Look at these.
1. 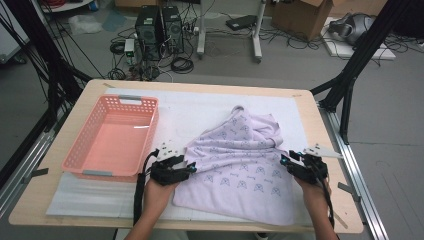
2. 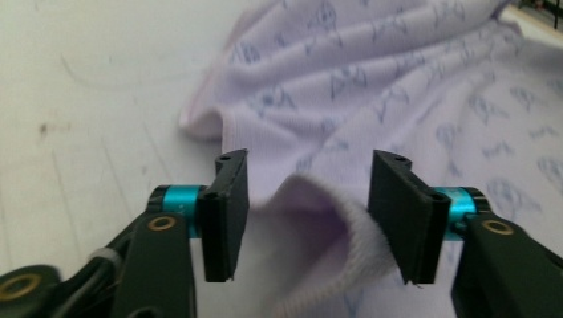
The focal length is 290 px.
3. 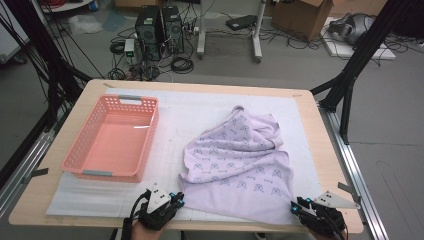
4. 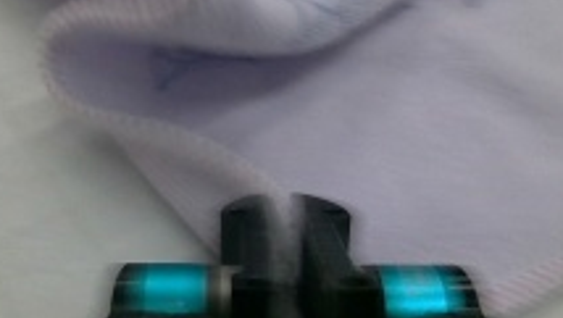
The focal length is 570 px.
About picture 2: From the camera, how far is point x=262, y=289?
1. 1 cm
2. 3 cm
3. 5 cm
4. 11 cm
4
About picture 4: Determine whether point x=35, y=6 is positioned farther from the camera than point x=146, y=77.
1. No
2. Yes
2
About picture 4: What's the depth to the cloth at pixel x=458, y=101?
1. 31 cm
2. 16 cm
2
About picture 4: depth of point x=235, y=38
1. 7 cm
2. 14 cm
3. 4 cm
2
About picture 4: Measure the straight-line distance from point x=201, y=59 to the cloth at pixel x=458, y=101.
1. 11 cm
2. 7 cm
2
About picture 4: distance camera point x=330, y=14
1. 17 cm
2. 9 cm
1
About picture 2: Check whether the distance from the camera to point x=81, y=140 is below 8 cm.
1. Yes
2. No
2
